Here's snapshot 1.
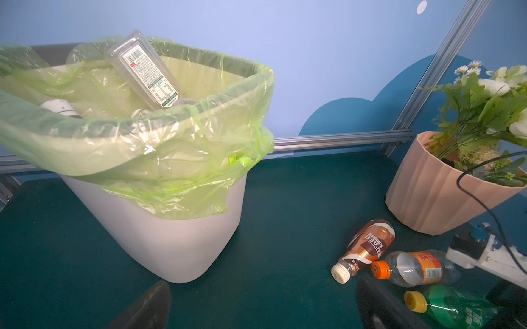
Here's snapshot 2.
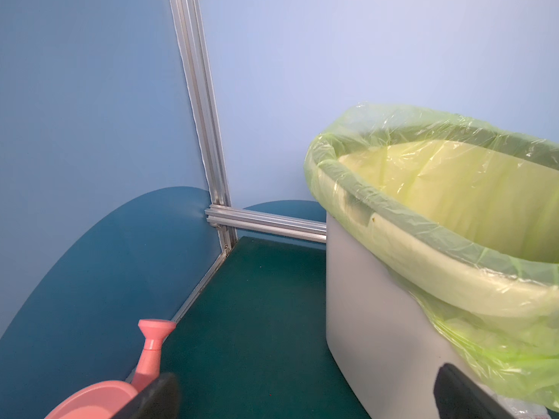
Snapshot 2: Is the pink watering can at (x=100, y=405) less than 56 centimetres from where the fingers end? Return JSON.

{"result": true}

